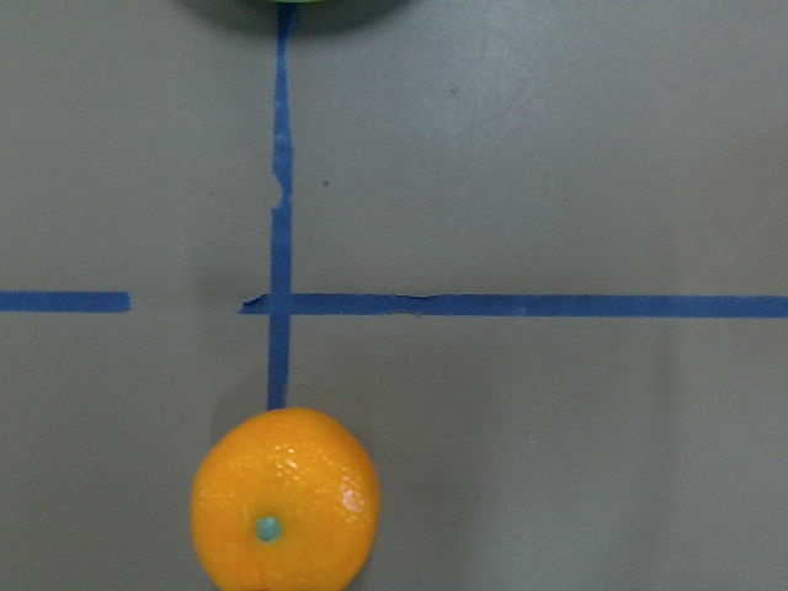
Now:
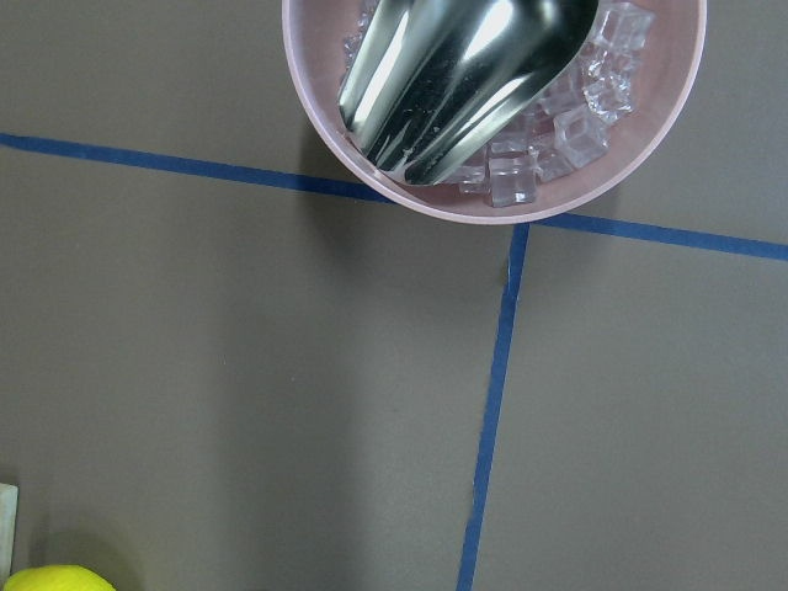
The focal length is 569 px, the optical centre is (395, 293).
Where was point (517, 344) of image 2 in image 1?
out of view
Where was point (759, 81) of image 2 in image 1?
out of view
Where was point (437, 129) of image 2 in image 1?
out of view
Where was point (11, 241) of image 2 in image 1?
[430, 449]
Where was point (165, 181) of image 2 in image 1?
[648, 333]
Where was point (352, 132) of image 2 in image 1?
out of view
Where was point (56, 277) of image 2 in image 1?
[503, 494]
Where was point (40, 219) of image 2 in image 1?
[469, 412]
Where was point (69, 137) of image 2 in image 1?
[498, 289]
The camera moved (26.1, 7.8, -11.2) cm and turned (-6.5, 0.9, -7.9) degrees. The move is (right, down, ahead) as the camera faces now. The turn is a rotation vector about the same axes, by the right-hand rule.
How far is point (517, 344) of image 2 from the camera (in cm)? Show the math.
Match in image 1: out of view, so can't triangulate
Estimated depth ≈ 37.1 cm
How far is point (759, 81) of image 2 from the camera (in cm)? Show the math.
Match in image 1: out of view, so can't triangulate
Estimated depth ≈ 35.8 cm
